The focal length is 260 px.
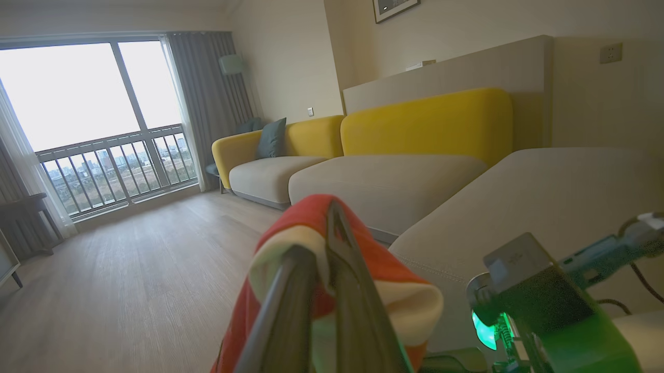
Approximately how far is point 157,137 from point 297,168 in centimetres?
255.9

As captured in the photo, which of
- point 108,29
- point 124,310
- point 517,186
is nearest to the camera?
point 517,186

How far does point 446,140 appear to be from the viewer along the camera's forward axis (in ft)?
4.712

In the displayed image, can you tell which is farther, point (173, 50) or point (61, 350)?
point (173, 50)

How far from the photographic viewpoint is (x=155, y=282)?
1.409m

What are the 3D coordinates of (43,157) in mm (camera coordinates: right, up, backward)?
(-3110, 238, -2623)

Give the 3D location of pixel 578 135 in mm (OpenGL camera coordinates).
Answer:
(1507, 266, -1464)

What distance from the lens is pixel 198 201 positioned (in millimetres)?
3008

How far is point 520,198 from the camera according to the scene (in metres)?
0.697

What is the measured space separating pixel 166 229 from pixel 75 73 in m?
2.402

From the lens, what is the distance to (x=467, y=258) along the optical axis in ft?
1.718

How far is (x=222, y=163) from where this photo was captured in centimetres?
279.7

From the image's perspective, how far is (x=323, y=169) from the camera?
5.413ft

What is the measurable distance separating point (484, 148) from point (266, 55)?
2855 mm

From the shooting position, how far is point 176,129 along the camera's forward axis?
352.6cm

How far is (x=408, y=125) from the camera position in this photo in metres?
1.608

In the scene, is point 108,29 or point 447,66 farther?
point 108,29

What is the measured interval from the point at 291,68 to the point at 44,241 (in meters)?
2.988

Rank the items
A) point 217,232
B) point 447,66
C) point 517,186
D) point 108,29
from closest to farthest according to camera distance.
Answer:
point 517,186 → point 447,66 → point 217,232 → point 108,29

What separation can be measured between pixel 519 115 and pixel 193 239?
91.57 inches

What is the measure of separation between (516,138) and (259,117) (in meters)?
3.203

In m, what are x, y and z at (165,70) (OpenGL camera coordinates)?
(-2.251, 1.504, -3.437)

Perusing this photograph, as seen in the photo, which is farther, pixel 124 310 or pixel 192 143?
pixel 192 143
